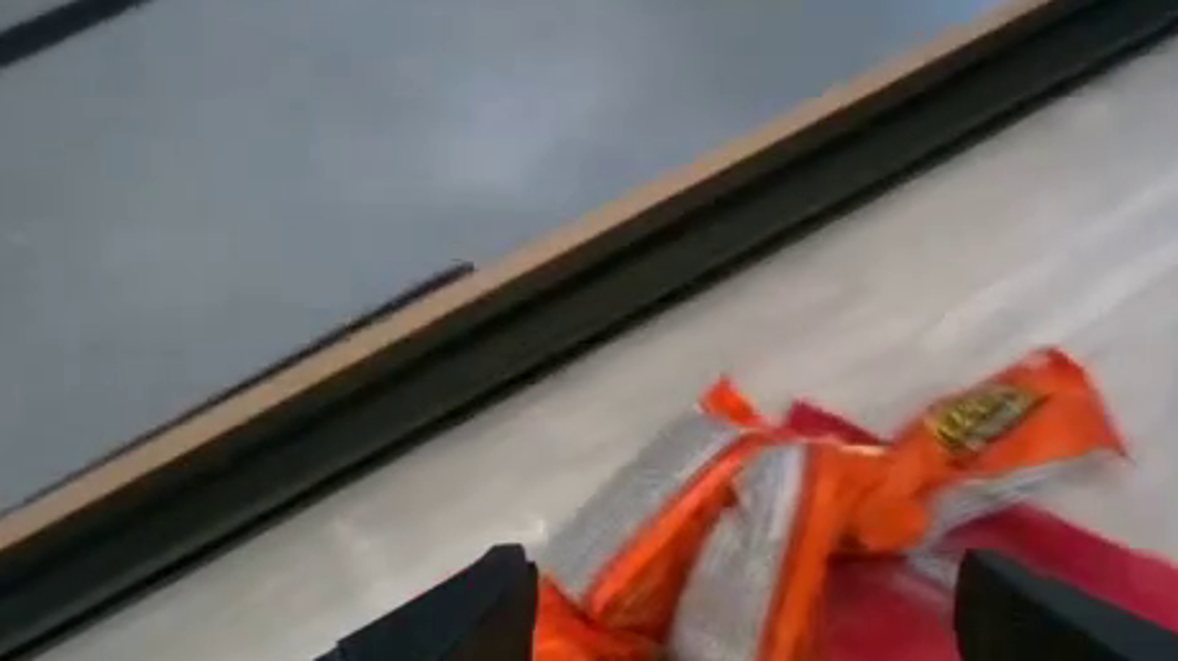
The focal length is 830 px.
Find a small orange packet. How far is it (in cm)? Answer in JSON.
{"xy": [1023, 426], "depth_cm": 18.1}
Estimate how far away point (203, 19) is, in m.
0.25
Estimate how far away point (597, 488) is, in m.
0.20
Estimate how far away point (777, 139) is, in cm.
21.0
